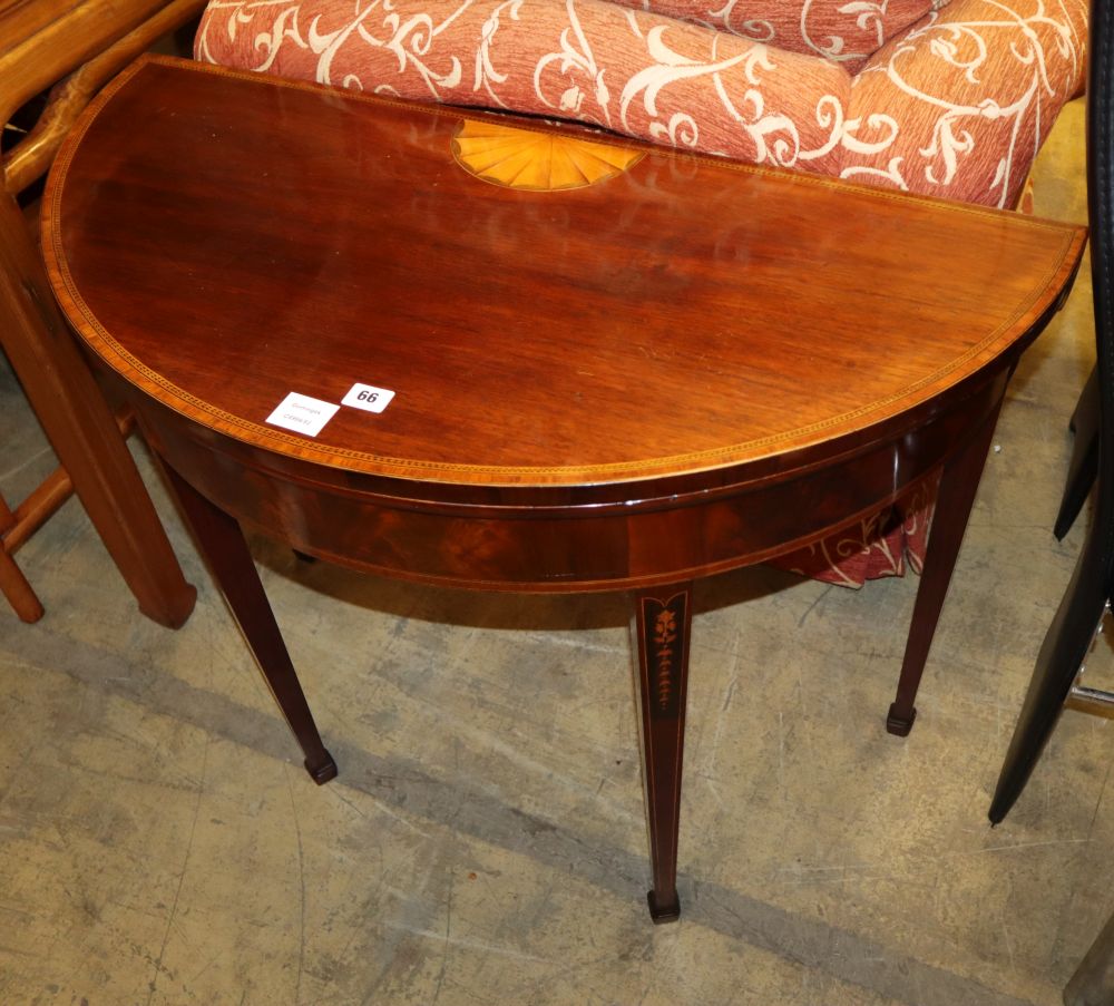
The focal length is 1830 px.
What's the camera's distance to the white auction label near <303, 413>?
158.4 cm
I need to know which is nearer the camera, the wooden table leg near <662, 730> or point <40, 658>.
the wooden table leg near <662, 730>
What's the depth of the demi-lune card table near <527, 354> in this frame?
162.3 cm
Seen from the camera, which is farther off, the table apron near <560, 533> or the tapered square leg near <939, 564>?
the tapered square leg
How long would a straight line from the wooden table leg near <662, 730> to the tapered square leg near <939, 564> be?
40.2 cm
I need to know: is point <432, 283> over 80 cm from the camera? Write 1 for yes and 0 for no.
1
